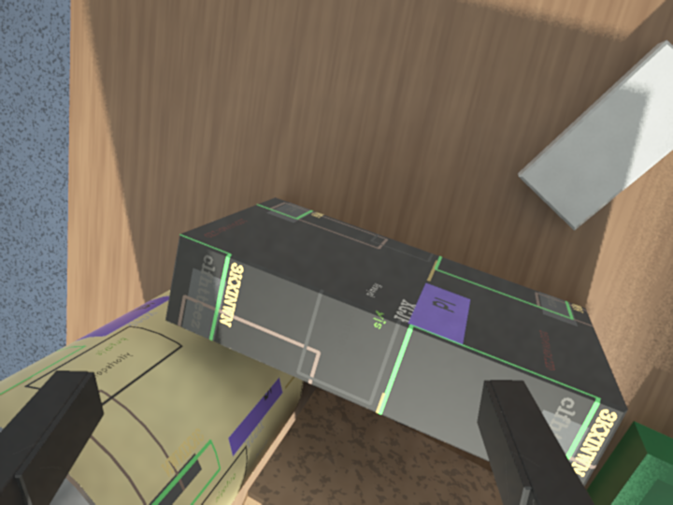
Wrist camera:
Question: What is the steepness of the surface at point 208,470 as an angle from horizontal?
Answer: Around 90°

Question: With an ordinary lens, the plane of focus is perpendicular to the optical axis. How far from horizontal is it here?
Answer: Around 23°

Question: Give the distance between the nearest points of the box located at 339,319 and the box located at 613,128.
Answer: Around 24 millimeters

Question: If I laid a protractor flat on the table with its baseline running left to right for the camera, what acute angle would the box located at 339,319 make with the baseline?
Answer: Around 16°

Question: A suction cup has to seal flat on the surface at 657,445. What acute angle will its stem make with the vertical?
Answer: Around 90°

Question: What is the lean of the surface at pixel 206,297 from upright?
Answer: Around 90°

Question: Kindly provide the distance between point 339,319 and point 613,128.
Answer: Around 95 millimeters

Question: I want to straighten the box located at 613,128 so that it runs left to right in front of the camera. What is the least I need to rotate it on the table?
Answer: Around 48°

